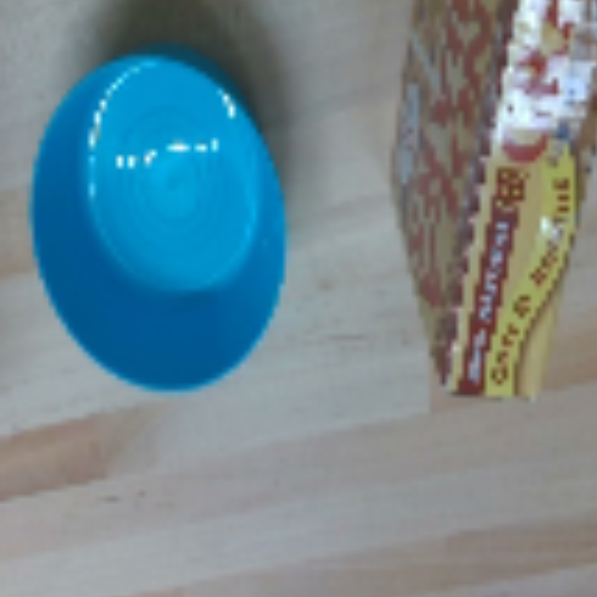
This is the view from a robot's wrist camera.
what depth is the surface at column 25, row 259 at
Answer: 362 mm
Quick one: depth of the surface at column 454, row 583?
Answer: 452 mm
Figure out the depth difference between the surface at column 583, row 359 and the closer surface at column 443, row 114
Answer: 134 mm
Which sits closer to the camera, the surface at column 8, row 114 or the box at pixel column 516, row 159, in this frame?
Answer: The box at pixel column 516, row 159
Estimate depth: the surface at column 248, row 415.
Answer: 401 mm
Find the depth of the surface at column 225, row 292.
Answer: 353 mm
